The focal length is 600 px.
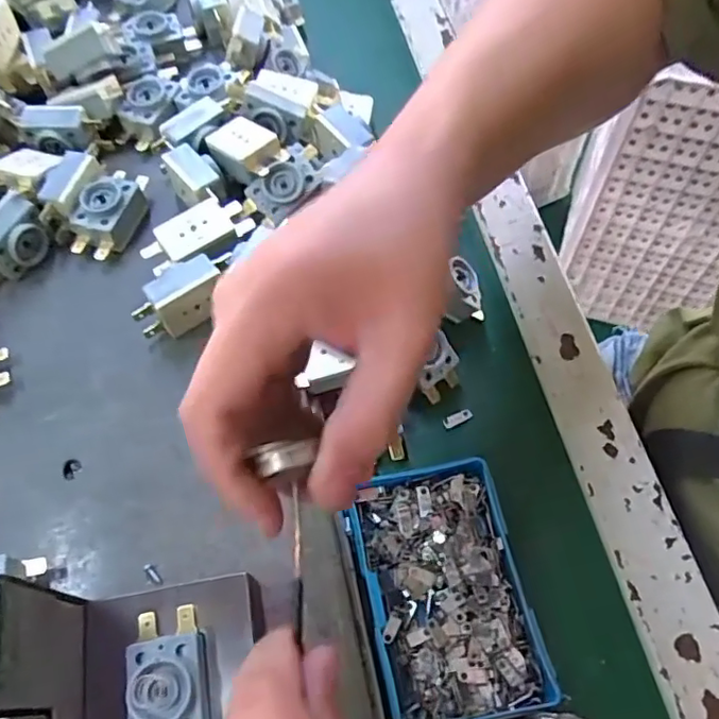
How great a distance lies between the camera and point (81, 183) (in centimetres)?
35.1

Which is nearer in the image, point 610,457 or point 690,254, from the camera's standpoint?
point 610,457

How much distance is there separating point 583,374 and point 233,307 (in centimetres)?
23.1

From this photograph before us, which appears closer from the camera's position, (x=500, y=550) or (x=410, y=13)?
(x=500, y=550)

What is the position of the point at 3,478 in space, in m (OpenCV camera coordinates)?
(-0.175, 0.060, 0.291)

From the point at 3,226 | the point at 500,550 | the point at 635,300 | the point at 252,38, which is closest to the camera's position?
the point at 500,550

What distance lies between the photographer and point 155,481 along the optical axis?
0.283 m

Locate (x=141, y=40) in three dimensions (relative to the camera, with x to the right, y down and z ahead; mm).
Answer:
(-141, -202, 416)

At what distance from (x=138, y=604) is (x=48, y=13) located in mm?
392

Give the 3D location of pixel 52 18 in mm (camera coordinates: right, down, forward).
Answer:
(-200, -217, 421)

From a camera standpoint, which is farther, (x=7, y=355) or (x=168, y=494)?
(x=7, y=355)

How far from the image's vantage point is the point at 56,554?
269mm

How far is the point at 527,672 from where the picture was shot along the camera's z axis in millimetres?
251

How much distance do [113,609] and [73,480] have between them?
7.9 cm

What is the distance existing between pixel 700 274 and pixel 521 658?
0.954 m

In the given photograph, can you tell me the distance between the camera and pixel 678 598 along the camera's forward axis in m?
0.274

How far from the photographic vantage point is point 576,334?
1.156 ft

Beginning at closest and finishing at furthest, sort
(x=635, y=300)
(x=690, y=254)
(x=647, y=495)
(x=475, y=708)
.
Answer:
(x=475, y=708), (x=647, y=495), (x=690, y=254), (x=635, y=300)

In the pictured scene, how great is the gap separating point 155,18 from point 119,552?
34.4 centimetres

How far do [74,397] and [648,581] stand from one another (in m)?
0.302

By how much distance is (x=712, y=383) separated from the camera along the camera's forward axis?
1.126 feet

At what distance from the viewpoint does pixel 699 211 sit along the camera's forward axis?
936 millimetres

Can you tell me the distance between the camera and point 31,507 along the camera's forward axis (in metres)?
0.283
